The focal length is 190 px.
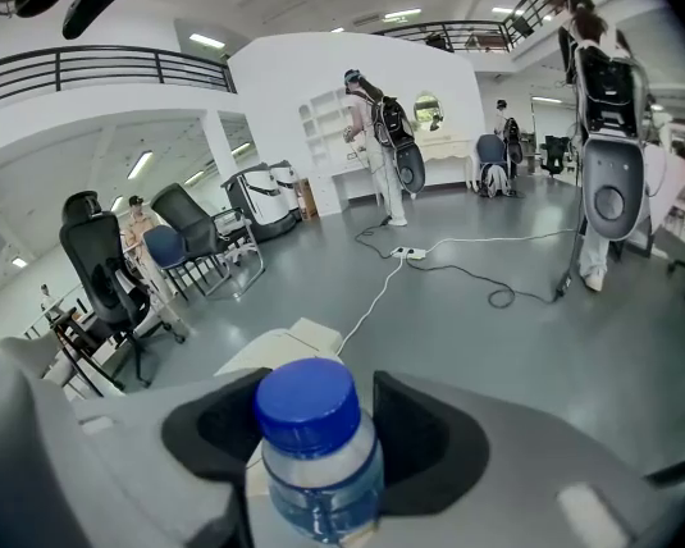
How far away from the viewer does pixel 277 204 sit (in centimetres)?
266.7

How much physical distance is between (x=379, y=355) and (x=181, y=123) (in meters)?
4.81

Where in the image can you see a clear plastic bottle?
(315, 455)

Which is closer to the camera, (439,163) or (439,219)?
(439,219)

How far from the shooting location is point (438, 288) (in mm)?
993

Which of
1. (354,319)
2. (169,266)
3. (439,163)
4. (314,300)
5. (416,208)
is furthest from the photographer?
(439,163)

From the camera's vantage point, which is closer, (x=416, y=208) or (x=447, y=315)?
(x=447, y=315)

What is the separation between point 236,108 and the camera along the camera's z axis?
2711mm

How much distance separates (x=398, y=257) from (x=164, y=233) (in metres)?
2.28

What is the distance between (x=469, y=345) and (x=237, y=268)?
7.394 ft

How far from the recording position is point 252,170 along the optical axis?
2313 millimetres

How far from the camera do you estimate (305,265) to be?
65.23 inches

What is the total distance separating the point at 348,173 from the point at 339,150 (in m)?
0.45

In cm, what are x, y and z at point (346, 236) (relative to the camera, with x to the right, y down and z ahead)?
(4.4, -40.1, 203.2)

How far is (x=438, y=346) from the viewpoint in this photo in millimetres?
706

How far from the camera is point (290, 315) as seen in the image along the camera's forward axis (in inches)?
43.23

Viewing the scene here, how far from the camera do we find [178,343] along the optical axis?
3.472 feet

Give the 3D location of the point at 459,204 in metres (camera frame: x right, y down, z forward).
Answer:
(1.446, -0.852, 2.161)
